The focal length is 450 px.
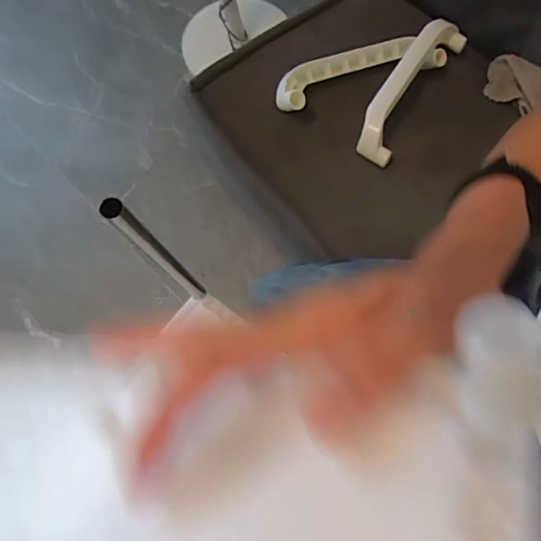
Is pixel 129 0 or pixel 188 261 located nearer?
pixel 188 261

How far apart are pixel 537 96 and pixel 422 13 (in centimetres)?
27.8

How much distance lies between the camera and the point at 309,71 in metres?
0.73

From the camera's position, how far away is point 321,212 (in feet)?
2.33

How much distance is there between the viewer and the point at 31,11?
135.6 cm

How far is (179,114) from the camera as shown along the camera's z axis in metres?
1.24

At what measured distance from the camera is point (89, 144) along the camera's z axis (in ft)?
4.30

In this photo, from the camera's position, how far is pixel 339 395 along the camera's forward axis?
0.418 ft

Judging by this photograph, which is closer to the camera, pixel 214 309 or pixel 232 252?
pixel 214 309

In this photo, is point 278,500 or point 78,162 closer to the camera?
point 278,500

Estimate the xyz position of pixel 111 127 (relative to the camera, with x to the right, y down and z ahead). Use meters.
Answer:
(-0.378, -0.344, 1.260)

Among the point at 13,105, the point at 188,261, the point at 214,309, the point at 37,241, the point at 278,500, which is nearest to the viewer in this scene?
the point at 278,500

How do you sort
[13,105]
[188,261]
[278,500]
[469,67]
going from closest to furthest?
[278,500]
[469,67]
[188,261]
[13,105]

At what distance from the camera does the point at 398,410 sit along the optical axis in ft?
0.41

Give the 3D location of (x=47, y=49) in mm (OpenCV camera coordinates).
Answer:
(-527, -531, 1296)

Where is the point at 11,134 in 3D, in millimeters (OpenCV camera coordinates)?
(-634, -330, 1326)

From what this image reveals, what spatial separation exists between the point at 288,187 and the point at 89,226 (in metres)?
0.65

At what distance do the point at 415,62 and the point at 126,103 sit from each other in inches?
30.77

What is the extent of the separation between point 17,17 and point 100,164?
44.8 centimetres

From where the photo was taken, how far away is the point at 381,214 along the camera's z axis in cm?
70.6

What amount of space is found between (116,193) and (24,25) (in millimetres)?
506

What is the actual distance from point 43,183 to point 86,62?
1.135ft

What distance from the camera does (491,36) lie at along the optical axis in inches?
31.21
